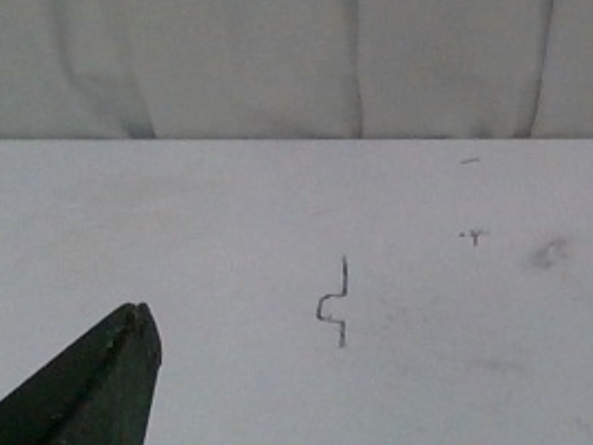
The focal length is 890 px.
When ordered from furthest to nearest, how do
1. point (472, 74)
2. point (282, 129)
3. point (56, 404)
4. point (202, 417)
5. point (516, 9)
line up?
point (282, 129) > point (472, 74) > point (516, 9) > point (202, 417) > point (56, 404)

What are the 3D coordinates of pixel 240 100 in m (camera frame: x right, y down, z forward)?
(-0.037, -0.082, 0.597)

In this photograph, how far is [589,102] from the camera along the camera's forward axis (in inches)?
22.41

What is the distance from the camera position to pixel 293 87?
583 millimetres

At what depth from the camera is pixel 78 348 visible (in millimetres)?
94

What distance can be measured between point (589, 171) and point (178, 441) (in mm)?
313

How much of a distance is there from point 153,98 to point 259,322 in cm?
19.7

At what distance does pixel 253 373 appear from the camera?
45.4 centimetres

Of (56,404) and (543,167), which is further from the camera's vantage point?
(543,167)

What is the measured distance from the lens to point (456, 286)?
1.608 ft

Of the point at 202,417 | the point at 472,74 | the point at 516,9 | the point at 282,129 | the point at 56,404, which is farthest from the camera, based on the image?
the point at 282,129

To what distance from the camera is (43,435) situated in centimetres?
8.2

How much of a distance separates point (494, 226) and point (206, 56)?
0.695 ft

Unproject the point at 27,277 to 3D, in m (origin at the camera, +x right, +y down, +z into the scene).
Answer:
(-0.150, 0.030, 0.529)

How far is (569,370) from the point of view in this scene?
17.08 inches

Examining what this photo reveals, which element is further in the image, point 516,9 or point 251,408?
point 516,9

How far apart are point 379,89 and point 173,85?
0.135 meters

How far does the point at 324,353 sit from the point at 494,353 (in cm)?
8.6

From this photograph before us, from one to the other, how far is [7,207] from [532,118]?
0.345 metres

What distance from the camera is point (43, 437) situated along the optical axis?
0.082 m

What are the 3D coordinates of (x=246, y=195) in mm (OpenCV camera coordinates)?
(-31, -18, 574)

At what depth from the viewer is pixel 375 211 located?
1.804 ft

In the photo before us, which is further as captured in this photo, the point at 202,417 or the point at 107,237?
the point at 107,237
